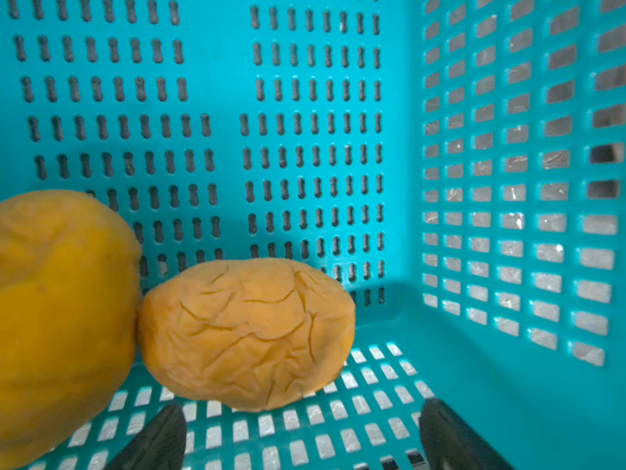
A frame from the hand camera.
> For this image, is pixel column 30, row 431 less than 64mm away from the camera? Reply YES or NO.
NO.
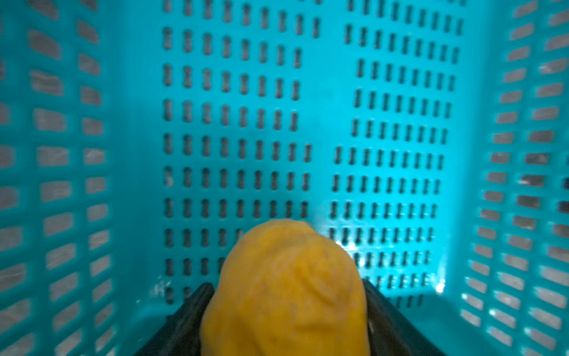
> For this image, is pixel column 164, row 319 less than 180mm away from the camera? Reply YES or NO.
YES.
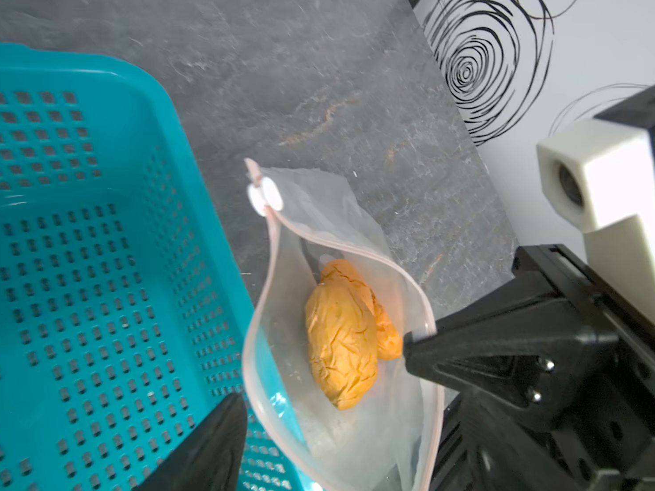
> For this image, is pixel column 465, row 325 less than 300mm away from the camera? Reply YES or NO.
YES.
